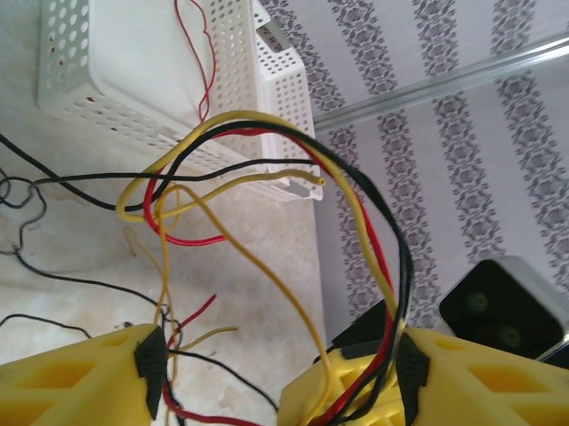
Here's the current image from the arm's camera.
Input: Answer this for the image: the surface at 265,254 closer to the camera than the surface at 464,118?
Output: yes
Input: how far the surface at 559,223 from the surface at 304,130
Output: 52.5 cm
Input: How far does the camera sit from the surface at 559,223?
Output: 66.7 cm
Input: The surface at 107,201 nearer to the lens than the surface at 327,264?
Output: yes
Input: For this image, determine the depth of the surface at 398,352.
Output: 9.5 cm
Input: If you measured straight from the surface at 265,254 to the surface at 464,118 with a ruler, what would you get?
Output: 57.9 cm
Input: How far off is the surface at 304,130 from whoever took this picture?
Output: 67.6 cm
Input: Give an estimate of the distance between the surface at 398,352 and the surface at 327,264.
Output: 78.0 cm
